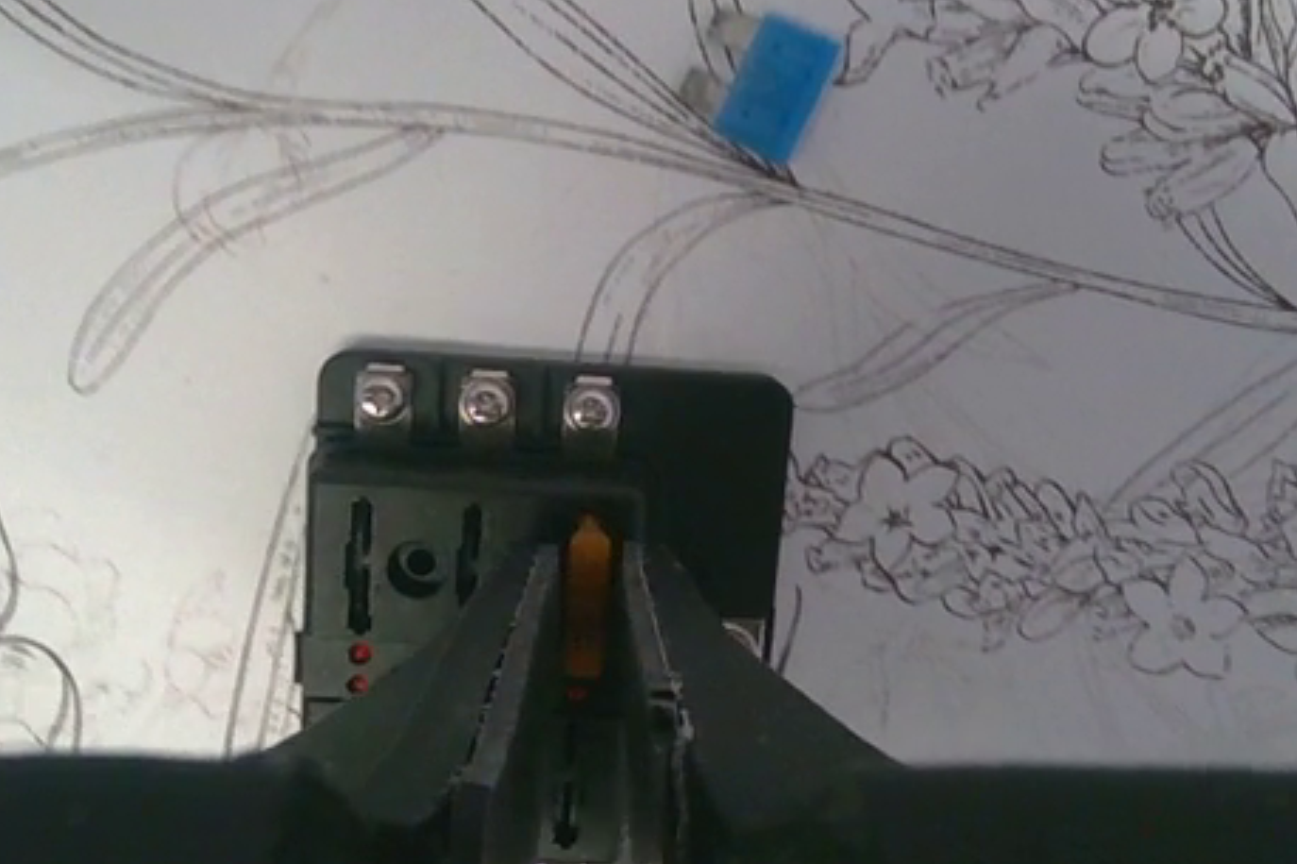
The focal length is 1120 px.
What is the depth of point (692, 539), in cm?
16.7
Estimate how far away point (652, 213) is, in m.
0.166
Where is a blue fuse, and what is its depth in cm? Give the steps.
Pixel: (785, 60)
Endpoints: (729, 139), (788, 20)
Apparent size = √((788 − 729)² + (139 − 20)²) = 133 px
Actual size ≈ 1.9 cm
Depth = focal length × actual size / apparent size = 1120 × 1.9 / 133 = 16.0 cm
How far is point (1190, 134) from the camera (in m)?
0.168
